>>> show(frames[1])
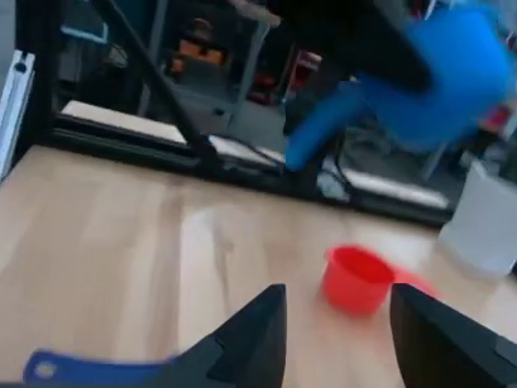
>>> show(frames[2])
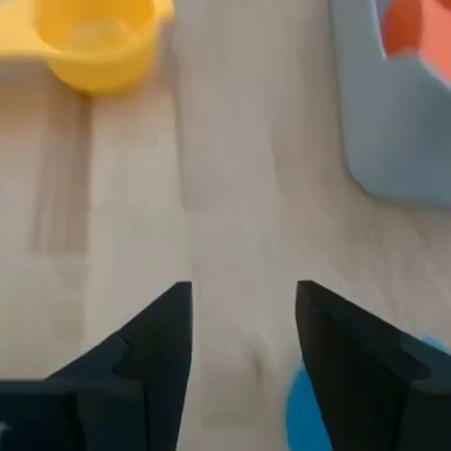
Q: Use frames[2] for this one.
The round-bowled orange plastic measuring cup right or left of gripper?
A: Left
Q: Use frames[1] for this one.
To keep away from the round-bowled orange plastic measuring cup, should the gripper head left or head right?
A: Left
